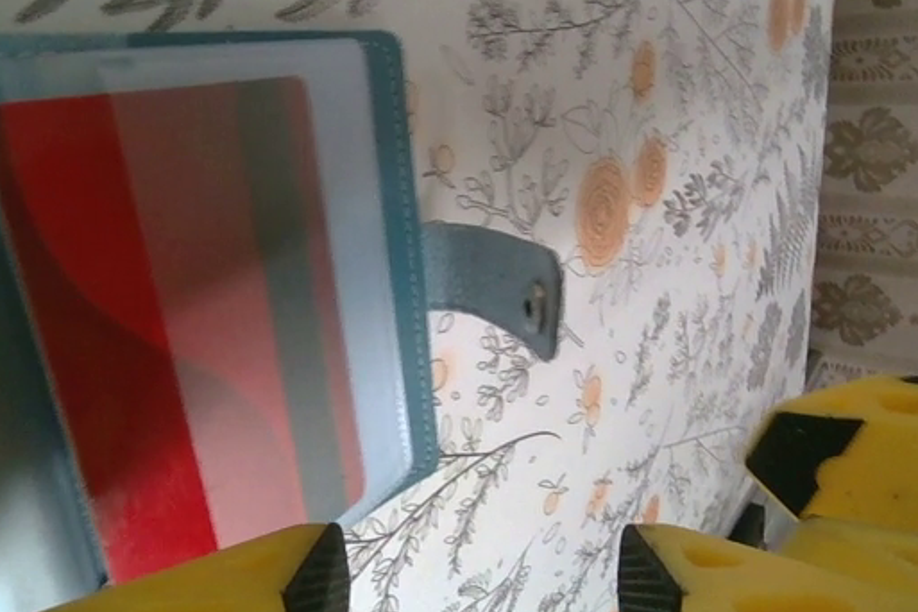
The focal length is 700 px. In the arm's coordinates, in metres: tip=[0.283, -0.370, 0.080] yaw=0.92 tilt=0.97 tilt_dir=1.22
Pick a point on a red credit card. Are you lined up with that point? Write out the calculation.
Red credit card: pixel (163, 210)
Going straight down, the gripper lands at: (259, 466)
Offset right in the picture ≈ -0.013 m
Offset up in the picture ≈ 0.045 m
Picture right, in the arm's axes = (cos(yaw), sin(yaw)) = (cos(0.92), sin(0.92)) = (0.606, 0.796)
Picture up, in the arm's axes = (-sin(yaw), cos(yaw)) = (-0.796, 0.606)
Move = offset right · picture right + offset up · picture up = -0.013 · (0.606, 0.796) + 0.045 · (-0.796, 0.606) = (-0.044, 0.017) m
Target = tip + move = (0.283, -0.370) + (-0.044, 0.017) = (0.239, -0.353) m
Length of the move = √((-0.044)² + 0.017²) = 0.047 m
Lined up (within 0.02 m)? 0.047 ≥ 0.02, so no
